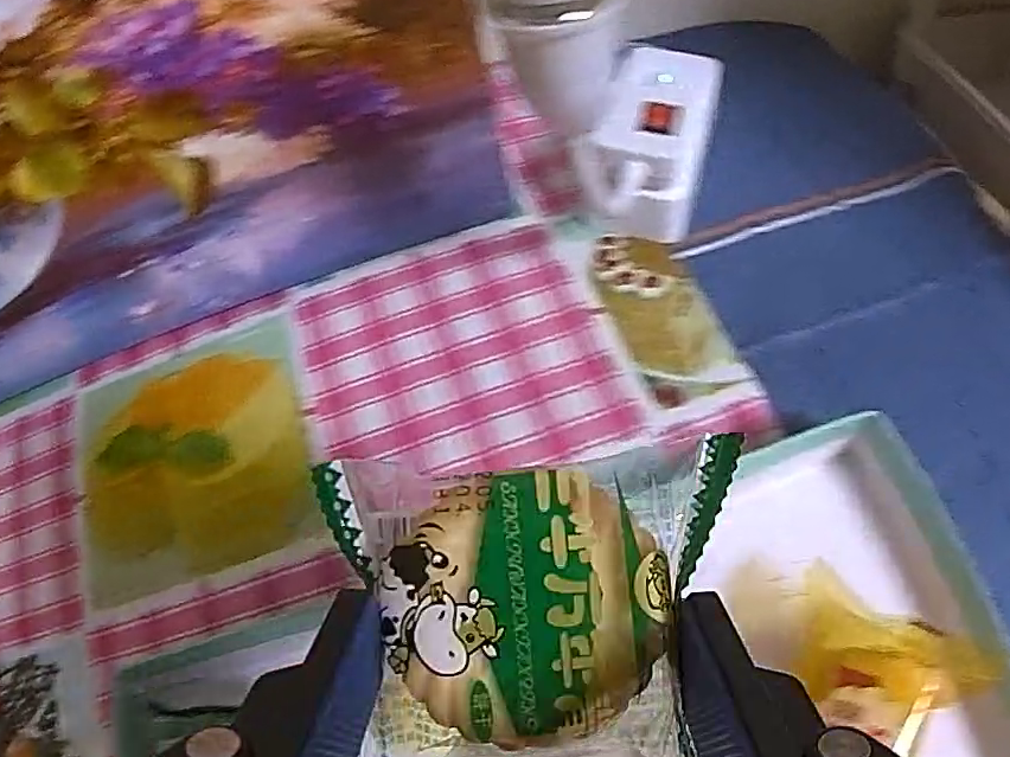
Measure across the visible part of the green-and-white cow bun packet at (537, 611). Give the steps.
Real size ≈ 4.6 cm
Edge pixels: (528, 470), (547, 743)
Size in the image = √((547 − 528)² + (743 − 470)²) = 274 px
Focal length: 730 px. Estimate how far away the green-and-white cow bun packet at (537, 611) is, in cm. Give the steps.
Depth = focal length × real size ÷ size in the image = 730 × 4.6 ÷ 274 = 12.3 cm
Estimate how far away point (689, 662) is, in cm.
10.2
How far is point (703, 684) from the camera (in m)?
0.093
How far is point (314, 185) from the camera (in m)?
0.302
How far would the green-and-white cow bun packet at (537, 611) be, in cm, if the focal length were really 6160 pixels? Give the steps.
Depth = focal length × real size ÷ size in the image = 6160 × 4.6 ÷ 274 = 103.4 cm
